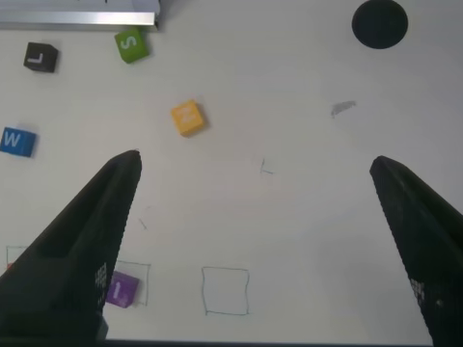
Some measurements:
- Answer with the object that is smaller in real life, the drawn square at x=226, y=280 or the block at x=39, y=62.
- the block
- Where the block at x=39, y=62 currently is, that's where the drawn square at x=226, y=280 should go; what's the move in the camera's left/right, up/down and forward/back directions? A rough figure will do.
- 219 millimeters to the left, 245 millimeters up, 29 millimeters forward
